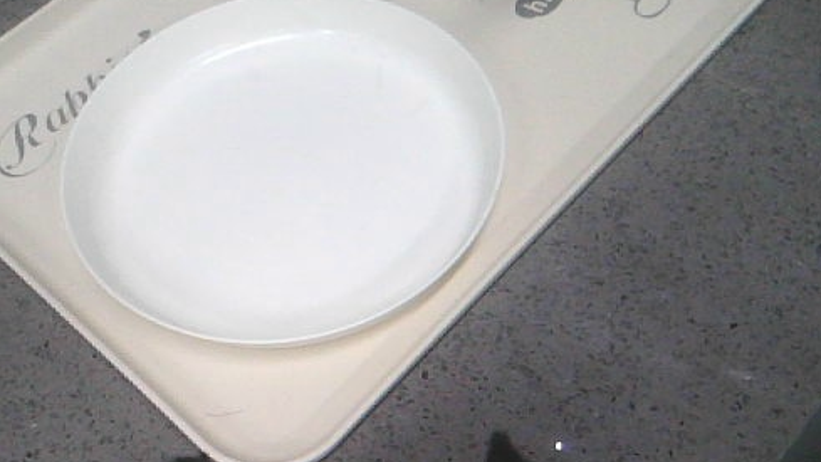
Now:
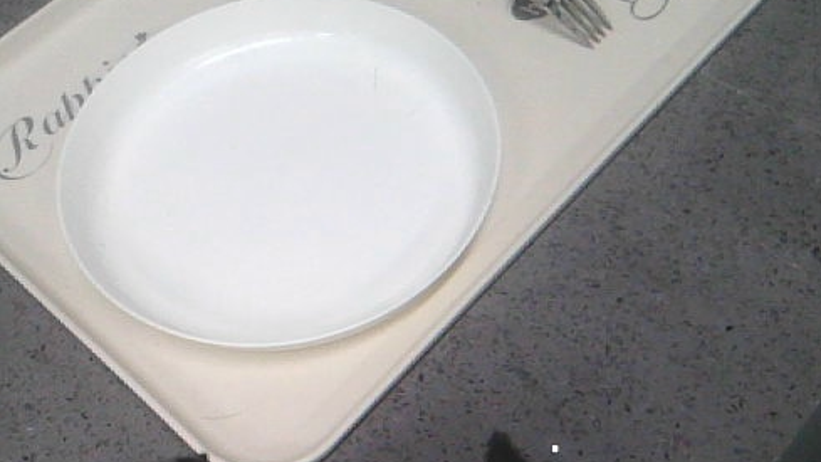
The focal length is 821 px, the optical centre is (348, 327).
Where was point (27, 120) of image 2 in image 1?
[30, 117]
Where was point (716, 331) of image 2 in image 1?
[720, 329]
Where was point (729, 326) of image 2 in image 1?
[733, 324]
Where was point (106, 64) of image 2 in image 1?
[109, 61]
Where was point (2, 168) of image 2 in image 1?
[5, 165]
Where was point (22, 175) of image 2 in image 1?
[25, 172]
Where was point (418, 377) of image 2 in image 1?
[422, 374]
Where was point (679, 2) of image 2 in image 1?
[682, 0]
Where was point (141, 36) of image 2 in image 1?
[144, 33]
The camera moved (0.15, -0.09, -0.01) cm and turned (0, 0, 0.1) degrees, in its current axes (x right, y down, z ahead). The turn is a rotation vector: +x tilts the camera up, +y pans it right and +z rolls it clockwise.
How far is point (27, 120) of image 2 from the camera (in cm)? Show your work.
Match in image 1: (30, 117)
Lens distortion: small
Without the rotation = (30, 117) rotated by (0, 0, -0.1) degrees = (30, 118)
Disparity in x = 30 - 27 = 3 px, too small to triangulate
Depth by eye ≈ 38.9 cm
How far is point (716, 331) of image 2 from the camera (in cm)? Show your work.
Match in image 1: (720, 329)
Lens distortion: small
Without the rotation = (720, 329) rotated by (0, 0, -0.1) degrees = (720, 328)
Disparity in x = 720 - 716 = 4 px, too small to triangulate
Depth by eye ≈ 30.5 cm
